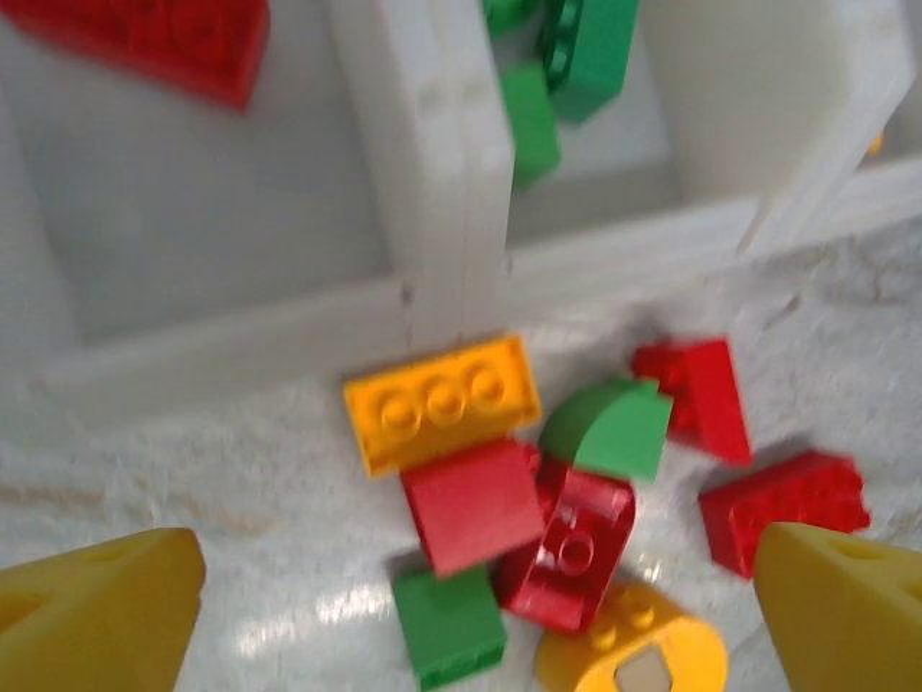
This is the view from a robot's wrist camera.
* **three-part gripper move to the red brick at x=159, y=36 (centimetres):** left 9.0, up 8.3 and forward 11.1
